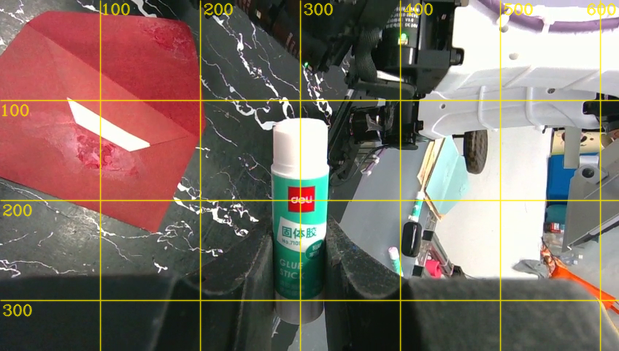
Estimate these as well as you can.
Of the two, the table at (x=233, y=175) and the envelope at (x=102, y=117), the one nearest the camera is the envelope.
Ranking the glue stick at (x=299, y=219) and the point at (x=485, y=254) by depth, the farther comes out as the point at (x=485, y=254).
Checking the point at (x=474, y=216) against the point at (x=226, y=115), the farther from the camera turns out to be the point at (x=474, y=216).
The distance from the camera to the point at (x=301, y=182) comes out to 10.0 centimetres.
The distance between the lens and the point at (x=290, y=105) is 45.8 centimetres.
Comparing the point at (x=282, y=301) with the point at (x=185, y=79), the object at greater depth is the point at (x=185, y=79).
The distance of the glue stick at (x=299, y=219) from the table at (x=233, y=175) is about 29.5 centimetres.
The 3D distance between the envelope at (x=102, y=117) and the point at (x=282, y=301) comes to 25.0 centimetres.
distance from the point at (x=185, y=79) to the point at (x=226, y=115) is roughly 7.7 centimetres
